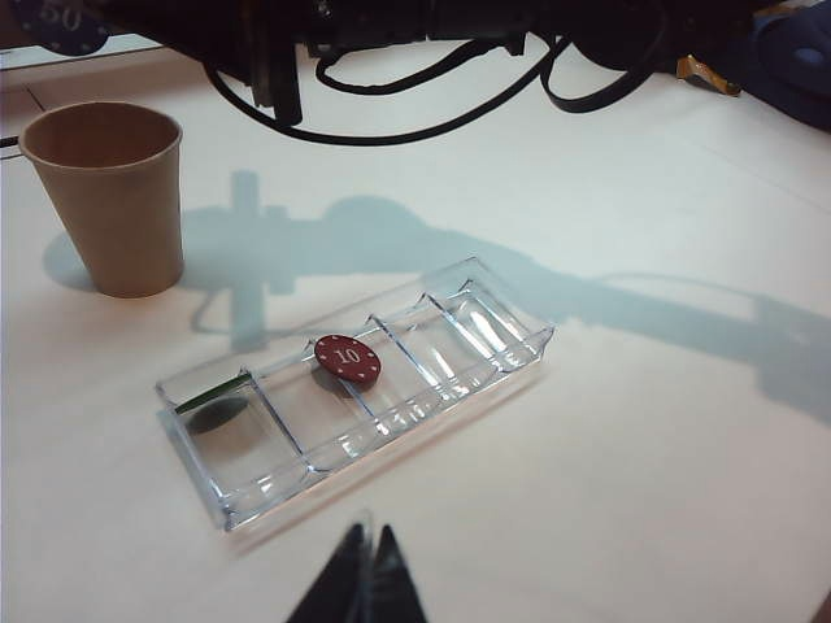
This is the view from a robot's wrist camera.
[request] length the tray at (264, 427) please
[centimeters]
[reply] 22.4 cm
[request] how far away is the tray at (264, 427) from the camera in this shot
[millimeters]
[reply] 297 mm
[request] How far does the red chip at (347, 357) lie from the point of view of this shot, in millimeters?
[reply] 329 mm
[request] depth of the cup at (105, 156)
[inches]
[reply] 13.3 in
